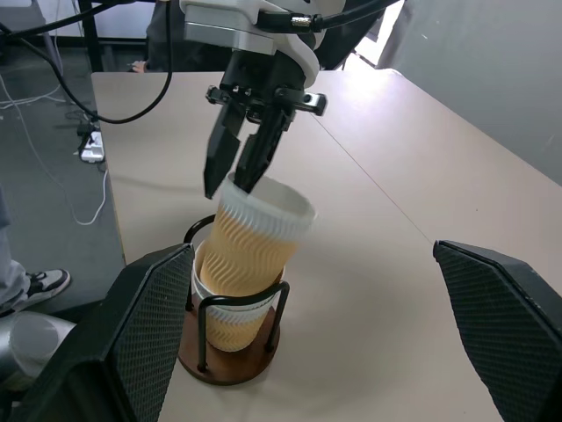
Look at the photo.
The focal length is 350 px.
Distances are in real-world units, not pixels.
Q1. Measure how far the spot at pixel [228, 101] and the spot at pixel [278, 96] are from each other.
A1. Estimated: 0.040 m.

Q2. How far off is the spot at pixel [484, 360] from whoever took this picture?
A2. Somewhere near 0.079 m.

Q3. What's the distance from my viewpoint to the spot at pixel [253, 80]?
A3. That's 0.230 m.

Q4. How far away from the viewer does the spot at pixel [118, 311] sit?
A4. 0.065 m, roughly.

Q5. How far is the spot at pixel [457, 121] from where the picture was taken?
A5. That's 0.832 m.

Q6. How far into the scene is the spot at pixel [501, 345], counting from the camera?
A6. That's 0.073 m.

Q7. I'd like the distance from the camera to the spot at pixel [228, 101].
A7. About 0.243 m from the camera.

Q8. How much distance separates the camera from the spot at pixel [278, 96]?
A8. Looks like 0.223 m.

